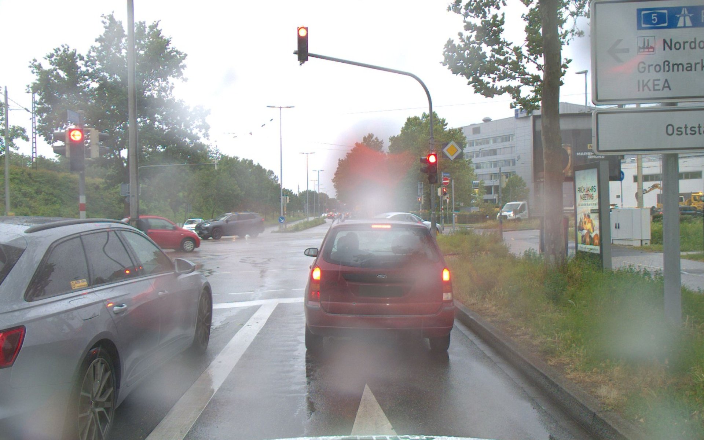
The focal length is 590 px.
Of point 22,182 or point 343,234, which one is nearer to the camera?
point 343,234

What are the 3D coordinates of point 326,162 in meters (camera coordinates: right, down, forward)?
(-0.33, -0.53, 6.14)

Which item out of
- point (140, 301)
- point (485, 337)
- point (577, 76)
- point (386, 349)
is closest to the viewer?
point (140, 301)

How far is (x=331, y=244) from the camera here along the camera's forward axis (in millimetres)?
6175

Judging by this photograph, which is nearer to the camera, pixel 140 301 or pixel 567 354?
pixel 140 301

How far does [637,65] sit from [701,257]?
1137cm

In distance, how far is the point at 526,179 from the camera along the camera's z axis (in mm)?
7150

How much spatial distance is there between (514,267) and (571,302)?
3828 millimetres

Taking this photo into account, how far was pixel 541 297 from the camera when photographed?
9.04m

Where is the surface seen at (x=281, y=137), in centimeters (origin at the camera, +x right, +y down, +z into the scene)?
(-656, -646, 5064)

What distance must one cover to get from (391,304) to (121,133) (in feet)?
191

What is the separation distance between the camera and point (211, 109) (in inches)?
2609

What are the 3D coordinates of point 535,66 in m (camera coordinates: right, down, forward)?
(2.11, -1.69, 7.00)

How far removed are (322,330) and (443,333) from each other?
124cm

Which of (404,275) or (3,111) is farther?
(3,111)

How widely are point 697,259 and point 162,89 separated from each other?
62.1 m

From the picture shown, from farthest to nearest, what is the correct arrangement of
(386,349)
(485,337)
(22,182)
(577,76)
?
(22,182), (485,337), (577,76), (386,349)

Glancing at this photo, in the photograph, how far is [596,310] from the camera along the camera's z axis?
714 centimetres

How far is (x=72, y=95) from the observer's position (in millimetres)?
60005

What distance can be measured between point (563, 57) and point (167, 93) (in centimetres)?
6688

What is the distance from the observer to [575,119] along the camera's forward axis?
700 cm

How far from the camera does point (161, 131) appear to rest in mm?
62976

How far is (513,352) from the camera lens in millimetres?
6623
